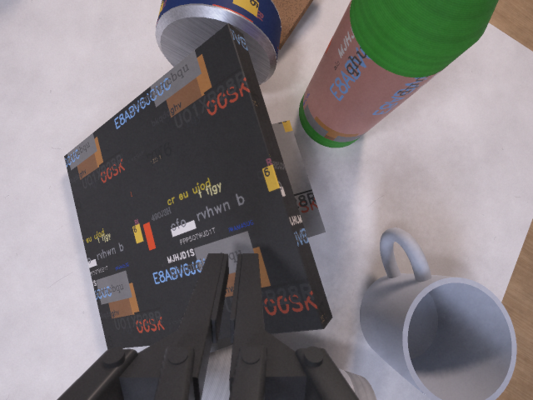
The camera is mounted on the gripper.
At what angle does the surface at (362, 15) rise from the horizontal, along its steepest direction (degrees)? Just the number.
90
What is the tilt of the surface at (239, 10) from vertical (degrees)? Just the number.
73
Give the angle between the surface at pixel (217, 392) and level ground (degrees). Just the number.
35
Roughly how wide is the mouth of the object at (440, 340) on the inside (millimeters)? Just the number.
70
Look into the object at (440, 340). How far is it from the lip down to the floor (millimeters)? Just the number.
60
